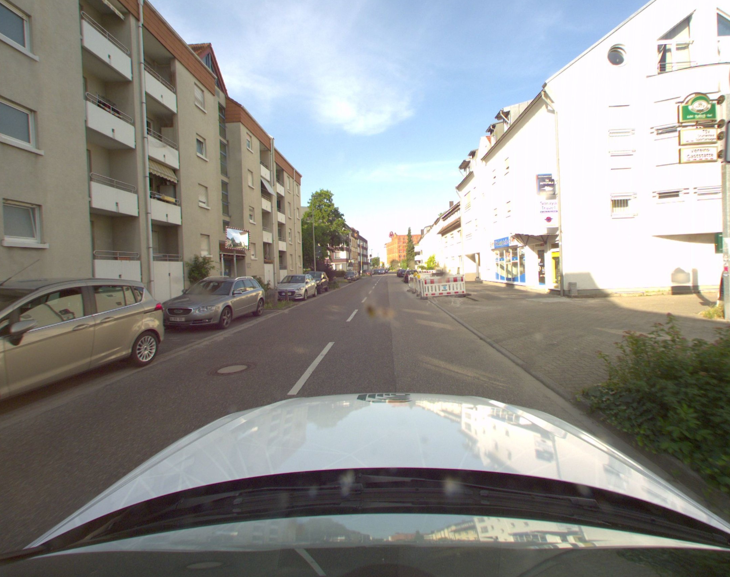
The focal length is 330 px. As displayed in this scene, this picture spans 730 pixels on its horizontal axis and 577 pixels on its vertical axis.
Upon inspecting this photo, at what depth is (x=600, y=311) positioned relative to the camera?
979 centimetres

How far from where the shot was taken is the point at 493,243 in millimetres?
22620

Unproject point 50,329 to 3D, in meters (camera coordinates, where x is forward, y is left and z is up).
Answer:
(4.44, 4.05, -0.51)

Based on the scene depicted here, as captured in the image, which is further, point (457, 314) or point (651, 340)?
point (457, 314)

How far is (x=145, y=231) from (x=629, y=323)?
17338 millimetres

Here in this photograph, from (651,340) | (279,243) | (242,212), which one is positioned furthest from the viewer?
(279,243)

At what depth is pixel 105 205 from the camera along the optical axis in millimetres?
12236

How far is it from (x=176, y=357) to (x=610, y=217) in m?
16.6

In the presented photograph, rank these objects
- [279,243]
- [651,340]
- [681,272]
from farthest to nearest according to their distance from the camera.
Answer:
[279,243] > [681,272] > [651,340]

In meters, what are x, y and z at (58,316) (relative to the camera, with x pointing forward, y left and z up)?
(5.88, 5.25, -0.45)

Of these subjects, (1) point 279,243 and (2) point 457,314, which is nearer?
(2) point 457,314

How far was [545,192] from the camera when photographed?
13.8 m

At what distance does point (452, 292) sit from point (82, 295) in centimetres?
1479

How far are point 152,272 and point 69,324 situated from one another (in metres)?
11.1

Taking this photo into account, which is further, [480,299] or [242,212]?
[242,212]

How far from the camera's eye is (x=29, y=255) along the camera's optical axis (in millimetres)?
9749

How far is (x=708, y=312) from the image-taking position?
7.60 meters

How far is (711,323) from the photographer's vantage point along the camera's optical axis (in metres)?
6.86

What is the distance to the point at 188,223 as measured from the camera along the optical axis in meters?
17.2

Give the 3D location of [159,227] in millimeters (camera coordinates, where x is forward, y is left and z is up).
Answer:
(16845, 10382, 3073)

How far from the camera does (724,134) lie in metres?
2.29

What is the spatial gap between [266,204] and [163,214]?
13.6 meters

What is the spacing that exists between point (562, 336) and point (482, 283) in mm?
19633
